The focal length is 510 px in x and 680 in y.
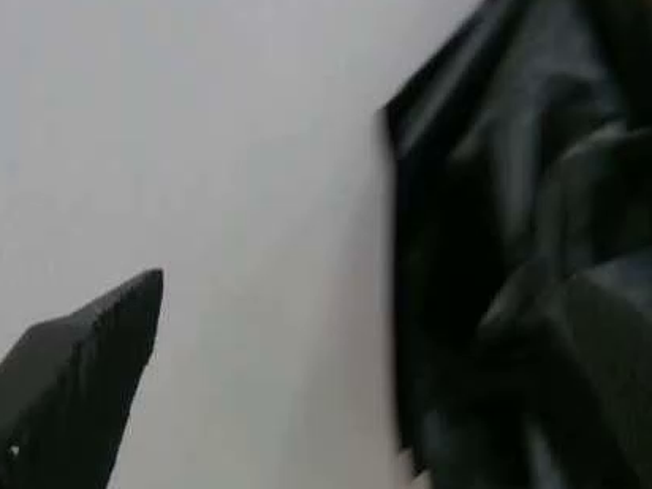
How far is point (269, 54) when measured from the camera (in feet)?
1.233

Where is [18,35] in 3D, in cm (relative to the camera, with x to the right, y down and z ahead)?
(-20.3, -10.3, 34.1)

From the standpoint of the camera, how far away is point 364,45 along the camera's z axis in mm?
388

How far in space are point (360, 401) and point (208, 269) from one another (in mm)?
163

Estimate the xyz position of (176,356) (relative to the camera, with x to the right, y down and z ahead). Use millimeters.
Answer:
(-121, 69, 411)

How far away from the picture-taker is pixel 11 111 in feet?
1.147

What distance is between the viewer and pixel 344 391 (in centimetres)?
45.1

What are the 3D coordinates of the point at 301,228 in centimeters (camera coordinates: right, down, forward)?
(-1.9, -0.9, 40.9)

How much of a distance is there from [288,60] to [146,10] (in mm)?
100

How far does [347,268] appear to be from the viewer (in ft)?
1.394

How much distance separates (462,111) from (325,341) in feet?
0.583

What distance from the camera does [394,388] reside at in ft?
1.510

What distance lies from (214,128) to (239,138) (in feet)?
0.062

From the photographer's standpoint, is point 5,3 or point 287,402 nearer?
point 5,3

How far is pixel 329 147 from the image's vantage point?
0.399 meters

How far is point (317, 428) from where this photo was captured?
0.454m

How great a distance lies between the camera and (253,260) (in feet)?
1.334

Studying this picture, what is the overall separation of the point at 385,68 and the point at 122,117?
19.4 centimetres

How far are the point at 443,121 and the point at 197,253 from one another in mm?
207
